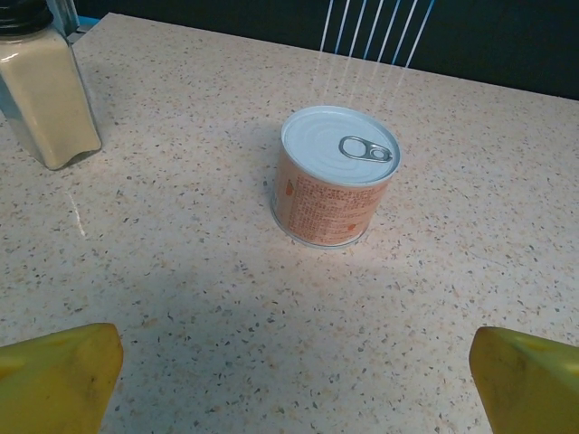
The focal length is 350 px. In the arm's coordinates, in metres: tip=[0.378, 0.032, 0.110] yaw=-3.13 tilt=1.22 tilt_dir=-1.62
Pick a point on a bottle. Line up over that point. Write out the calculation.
Bottle: pixel (45, 106)
Going straight down, the gripper lands at: (260, 427)
Offset right in the image ≈ -0.148 m
Offset up in the image ≈ 0.153 m
Image right, in the arm's axes = (cos(yaw), sin(yaw)) = (cos(-3.13), sin(-3.13)) = (-1.000, -0.012)
Image up, in the arm's axes = (-sin(yaw), cos(yaw)) = (0.012, -1.000)
Move = offset right × image right + offset up × image up = -0.148 × (-1.000, -0.012) + 0.153 × (0.012, -1.000) = (0.150, -0.151) m
Target = tip + move = (0.378, 0.032) + (0.150, -0.151) = (0.528, -0.119) m
Length of the move = √(0.150² + (-0.151)²) = 0.213 m
Lined up to begin with (within 0.02 m)? 0.213 ≥ 0.02, so no
